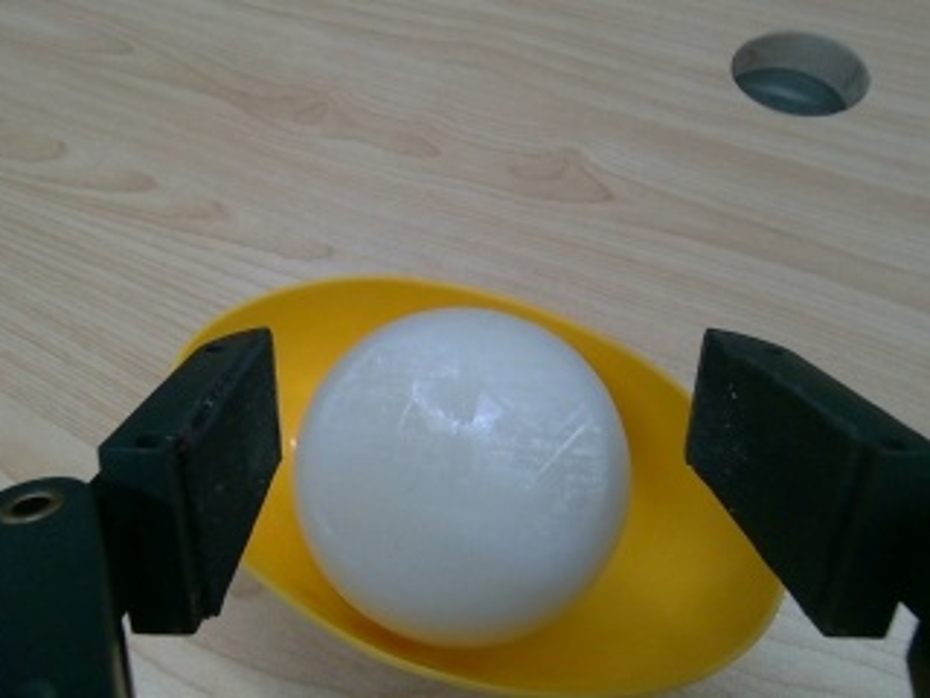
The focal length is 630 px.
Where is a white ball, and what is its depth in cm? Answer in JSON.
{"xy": [466, 455], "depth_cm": 11.3}
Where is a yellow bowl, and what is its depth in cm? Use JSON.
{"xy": [675, 609], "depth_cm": 11.8}
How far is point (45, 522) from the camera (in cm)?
6.2
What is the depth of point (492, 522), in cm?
10.9
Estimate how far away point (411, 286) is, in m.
0.15
